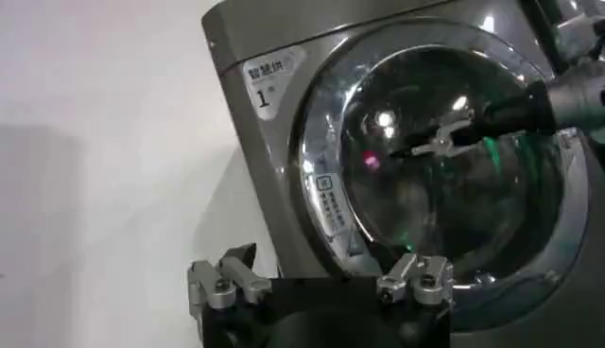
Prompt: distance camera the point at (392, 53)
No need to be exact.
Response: That's 0.61 m.

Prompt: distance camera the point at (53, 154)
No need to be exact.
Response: That's 1.14 m.

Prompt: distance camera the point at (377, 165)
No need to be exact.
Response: That's 0.62 m.

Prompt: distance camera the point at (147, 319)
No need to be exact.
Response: That's 1.05 m.

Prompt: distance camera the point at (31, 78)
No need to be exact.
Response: That's 1.19 m.

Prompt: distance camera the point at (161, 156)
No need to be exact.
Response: That's 1.17 m.

